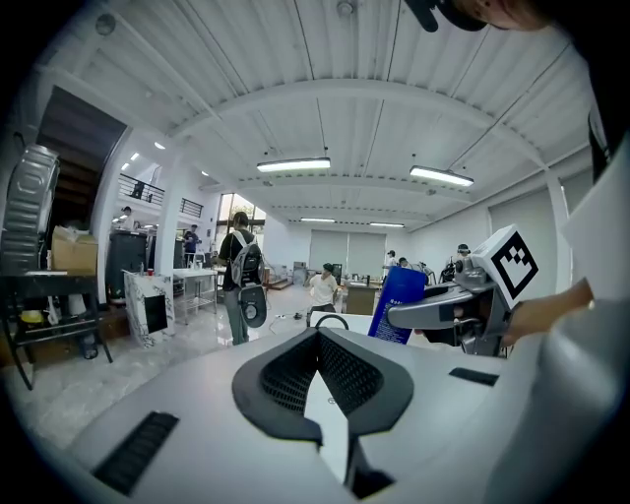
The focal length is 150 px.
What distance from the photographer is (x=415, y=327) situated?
0.134m

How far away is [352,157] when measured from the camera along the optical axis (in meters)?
2.244

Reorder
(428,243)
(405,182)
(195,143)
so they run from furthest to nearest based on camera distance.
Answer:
(428,243)
(405,182)
(195,143)

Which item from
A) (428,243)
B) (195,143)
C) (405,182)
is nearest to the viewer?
(195,143)

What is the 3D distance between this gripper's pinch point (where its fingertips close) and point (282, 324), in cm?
261.3

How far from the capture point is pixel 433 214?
157.05 inches

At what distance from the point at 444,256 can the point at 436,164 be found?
109.17 inches

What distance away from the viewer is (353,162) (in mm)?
2381

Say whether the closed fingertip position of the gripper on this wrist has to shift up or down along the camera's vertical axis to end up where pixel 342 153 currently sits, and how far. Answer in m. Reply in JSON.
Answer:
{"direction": "up", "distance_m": 1.695}

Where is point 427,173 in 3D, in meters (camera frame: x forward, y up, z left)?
(1.798, 1.211, -1.709)

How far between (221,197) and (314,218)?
149.22 inches

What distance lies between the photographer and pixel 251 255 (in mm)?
1419

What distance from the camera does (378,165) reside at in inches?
92.33

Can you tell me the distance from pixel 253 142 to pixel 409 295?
109.04 inches

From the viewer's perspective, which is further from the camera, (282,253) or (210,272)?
(282,253)

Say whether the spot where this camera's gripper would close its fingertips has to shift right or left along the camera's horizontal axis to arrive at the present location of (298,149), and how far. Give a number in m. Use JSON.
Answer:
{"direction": "left", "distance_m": 0.280}

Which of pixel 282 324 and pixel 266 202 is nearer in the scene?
pixel 282 324

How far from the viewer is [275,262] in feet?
16.178

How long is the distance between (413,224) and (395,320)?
219.18 inches

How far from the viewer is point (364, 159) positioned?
224.8 cm

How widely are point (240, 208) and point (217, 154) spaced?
290.0 centimetres

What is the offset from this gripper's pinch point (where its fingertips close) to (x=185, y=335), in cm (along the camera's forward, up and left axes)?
(133.5, -103.4, 172.1)

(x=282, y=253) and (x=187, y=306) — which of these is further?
(x=282, y=253)

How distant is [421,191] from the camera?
2611mm

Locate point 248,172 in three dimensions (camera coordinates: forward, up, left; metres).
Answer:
(2.847, 1.744, 1.450)

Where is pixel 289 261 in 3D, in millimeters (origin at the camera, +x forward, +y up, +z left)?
(4889, -278, 849)

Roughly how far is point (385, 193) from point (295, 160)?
2.392 meters
